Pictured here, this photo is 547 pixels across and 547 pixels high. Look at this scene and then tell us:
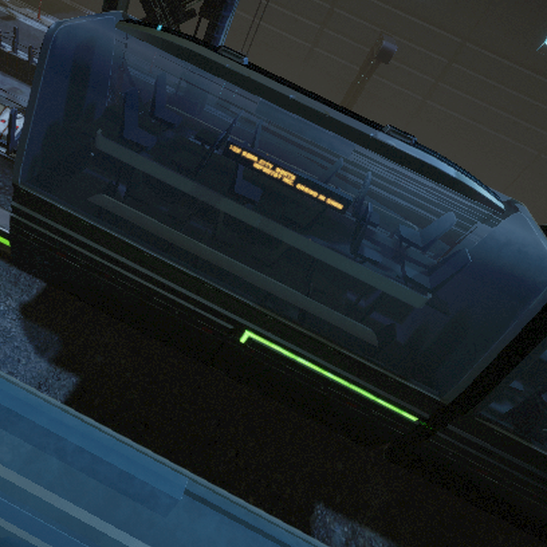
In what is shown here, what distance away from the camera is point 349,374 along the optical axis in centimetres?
769

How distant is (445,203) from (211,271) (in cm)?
1632

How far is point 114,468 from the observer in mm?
2231

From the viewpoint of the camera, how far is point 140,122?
295 inches

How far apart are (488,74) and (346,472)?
61.6ft

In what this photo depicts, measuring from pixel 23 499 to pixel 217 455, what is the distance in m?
6.15

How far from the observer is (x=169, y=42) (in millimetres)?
5905

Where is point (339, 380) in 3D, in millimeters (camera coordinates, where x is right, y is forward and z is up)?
(1058, 7784, -1757)

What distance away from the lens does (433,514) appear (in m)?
10.1

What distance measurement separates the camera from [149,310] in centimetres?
780

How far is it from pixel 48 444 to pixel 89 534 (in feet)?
3.20

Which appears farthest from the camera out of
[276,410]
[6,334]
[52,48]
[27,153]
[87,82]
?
[276,410]

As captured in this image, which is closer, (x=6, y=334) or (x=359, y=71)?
(x=6, y=334)

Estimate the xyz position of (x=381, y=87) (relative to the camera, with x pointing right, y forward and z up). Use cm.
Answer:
(519, 2116, 920)

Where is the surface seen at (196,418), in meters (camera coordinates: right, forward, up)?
(-1.61, 8.87, -2.88)

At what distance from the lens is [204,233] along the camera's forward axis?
24.3ft

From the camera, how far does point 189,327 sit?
784 cm

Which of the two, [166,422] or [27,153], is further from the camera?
[166,422]

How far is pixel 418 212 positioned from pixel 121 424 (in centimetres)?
1496

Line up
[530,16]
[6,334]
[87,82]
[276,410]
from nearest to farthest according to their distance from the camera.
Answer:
[87,82] → [6,334] → [276,410] → [530,16]

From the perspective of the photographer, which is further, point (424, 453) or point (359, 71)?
point (359, 71)

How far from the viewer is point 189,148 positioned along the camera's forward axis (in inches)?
300

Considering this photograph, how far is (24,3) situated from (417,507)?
79.4 feet
